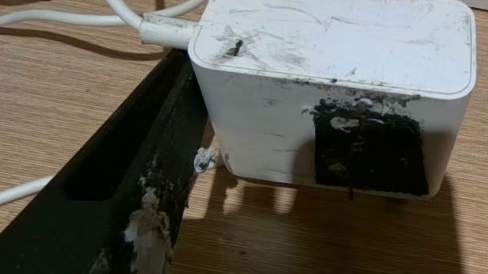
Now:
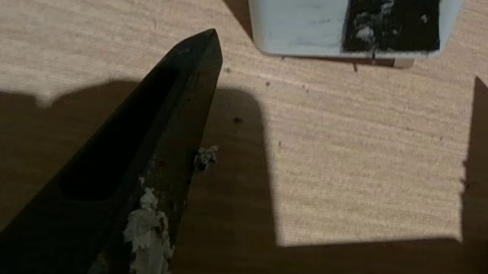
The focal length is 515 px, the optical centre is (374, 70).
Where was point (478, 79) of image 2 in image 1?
out of view
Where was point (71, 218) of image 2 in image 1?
on the gripper
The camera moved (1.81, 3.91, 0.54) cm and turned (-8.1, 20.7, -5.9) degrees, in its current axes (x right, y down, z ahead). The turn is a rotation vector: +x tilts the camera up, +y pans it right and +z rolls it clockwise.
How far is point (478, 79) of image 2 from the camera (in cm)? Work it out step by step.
Match in image 1: out of view, so can't triangulate
Depth by eye ≈ 18.3 cm
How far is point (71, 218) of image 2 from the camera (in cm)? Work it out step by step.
Match in image 1: it moves with the camera, so can't triangulate
Depth by eye ≈ 6.6 cm
